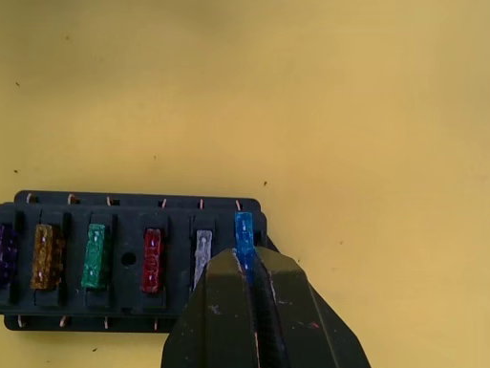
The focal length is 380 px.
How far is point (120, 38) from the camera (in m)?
0.160
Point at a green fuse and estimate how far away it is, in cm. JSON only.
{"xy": [94, 257], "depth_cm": 12.0}
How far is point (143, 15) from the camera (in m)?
0.161
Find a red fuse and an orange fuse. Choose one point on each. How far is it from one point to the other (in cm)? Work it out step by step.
Red fuse: at (152, 259), depth ≈ 12.2 cm
Orange fuse: at (46, 257), depth ≈ 11.9 cm
Gap in the image plane ≈ 3.4 cm
Depth gap = 12.2 − 11.9 = 0.3 cm
Total distance = √(gap in the image plane² + depth gap²) = √(3.4² + 0.3²) = 3.4 cm
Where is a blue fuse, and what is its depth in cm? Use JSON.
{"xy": [243, 230], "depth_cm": 11.2}
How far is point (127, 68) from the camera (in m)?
0.158
